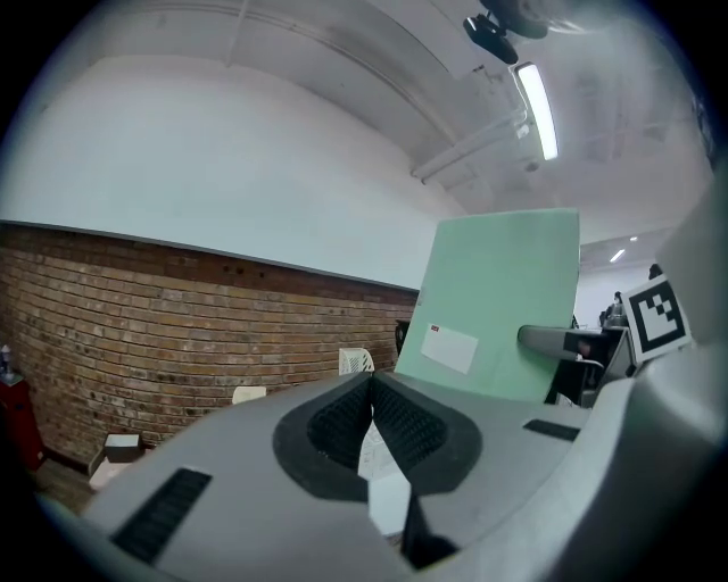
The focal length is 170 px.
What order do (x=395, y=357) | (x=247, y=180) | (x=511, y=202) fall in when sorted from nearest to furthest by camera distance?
(x=247, y=180) < (x=395, y=357) < (x=511, y=202)

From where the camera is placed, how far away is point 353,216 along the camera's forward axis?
1.125 meters

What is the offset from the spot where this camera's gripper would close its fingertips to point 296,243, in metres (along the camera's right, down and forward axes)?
(-0.392, -0.295, 0.760)

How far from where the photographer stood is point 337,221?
1.043 meters

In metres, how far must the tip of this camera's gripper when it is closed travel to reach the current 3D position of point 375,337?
1.223

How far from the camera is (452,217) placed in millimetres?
2158

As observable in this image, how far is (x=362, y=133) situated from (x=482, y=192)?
2.055 metres

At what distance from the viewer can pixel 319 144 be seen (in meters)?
0.999

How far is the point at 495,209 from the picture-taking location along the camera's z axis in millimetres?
2408

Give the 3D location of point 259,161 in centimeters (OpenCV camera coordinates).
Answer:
(-61.6, -72.6, 75.2)

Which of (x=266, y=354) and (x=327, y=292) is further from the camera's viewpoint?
(x=327, y=292)

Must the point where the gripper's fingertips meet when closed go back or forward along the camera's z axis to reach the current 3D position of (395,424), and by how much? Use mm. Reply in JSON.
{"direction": "back", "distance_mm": 31}

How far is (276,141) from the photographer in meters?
0.811

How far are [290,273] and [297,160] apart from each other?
728 millimetres

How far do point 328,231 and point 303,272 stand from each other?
11.54 inches

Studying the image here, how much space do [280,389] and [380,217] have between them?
1.358 m

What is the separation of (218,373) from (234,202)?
0.862m

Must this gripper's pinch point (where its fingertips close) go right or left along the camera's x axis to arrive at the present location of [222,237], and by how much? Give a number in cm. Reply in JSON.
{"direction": "left", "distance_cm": 68.4}

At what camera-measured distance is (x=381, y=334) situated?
132.6 cm

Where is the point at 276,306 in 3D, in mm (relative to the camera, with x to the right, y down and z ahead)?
(-507, 101, 891)

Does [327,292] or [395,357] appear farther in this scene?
[395,357]

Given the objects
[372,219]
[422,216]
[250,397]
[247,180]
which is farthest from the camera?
[422,216]

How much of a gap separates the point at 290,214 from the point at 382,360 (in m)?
1.214

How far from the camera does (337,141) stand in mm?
1102

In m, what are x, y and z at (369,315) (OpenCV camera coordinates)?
(0.012, 0.204, 1.278)

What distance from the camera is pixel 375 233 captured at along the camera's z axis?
48.63 inches
